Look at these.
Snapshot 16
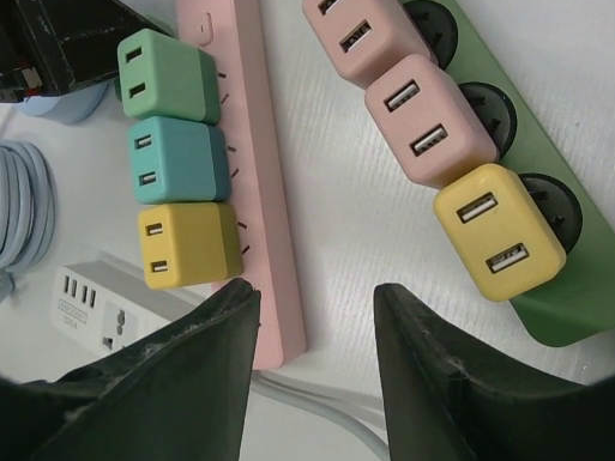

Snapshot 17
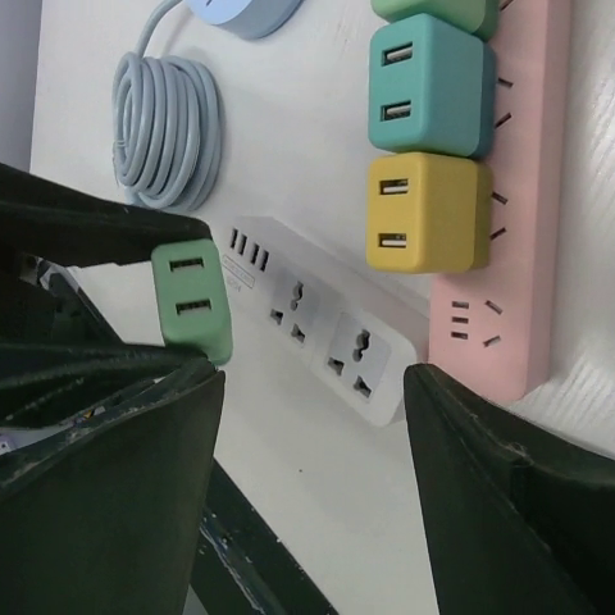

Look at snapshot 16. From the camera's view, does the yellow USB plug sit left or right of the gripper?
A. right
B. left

A.

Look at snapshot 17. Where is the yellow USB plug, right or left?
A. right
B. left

A.

